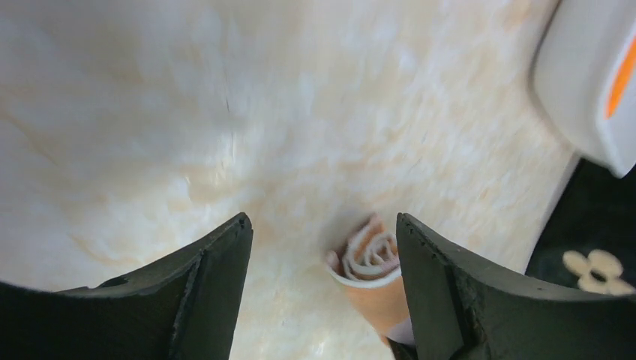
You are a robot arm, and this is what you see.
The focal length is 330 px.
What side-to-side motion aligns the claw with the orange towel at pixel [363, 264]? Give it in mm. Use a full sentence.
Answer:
Measured sideways from the fingers, the position of the orange towel at pixel [363, 264] is 32 mm right.
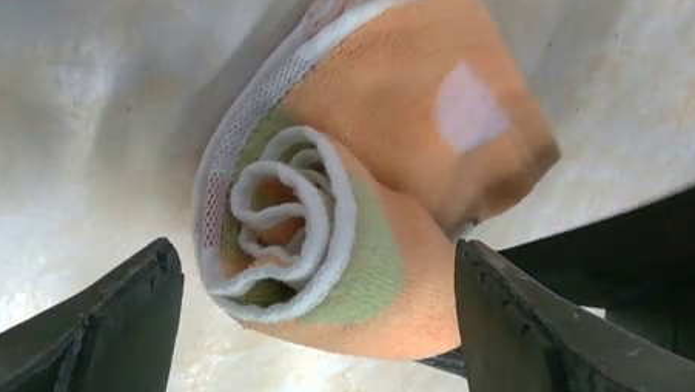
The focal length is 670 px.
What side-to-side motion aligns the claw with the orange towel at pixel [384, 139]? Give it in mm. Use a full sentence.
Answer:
Measured sideways from the fingers, the position of the orange towel at pixel [384, 139] is 20 mm right.
